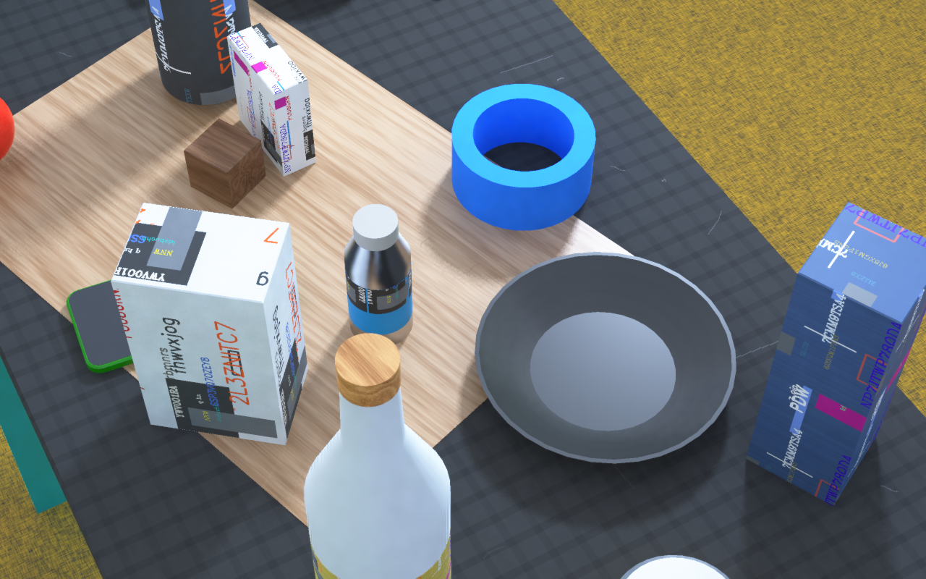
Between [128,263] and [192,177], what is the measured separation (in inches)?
9.78

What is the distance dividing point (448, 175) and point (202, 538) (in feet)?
1.159

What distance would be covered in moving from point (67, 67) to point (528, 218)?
41.2cm

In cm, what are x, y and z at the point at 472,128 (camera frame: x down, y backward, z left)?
(-12.1, -114.9, -0.7)

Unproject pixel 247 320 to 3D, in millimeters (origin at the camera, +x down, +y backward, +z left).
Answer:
(19, -926, 130)

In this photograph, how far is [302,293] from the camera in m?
1.112

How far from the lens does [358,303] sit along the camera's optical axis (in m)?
1.049

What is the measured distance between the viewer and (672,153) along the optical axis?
1202 mm

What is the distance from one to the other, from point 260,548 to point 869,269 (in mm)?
417

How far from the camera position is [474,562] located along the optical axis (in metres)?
0.977

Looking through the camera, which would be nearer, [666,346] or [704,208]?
[666,346]

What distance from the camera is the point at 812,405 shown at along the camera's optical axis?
0.945 m

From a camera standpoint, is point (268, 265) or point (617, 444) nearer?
point (268, 265)

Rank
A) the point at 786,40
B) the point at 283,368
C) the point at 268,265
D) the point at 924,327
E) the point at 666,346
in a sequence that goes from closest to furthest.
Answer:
1. the point at 268,265
2. the point at 283,368
3. the point at 666,346
4. the point at 924,327
5. the point at 786,40

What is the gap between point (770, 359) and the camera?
3.537 ft

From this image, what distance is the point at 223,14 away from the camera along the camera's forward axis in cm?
116.0

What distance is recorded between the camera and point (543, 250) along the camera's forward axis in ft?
3.735
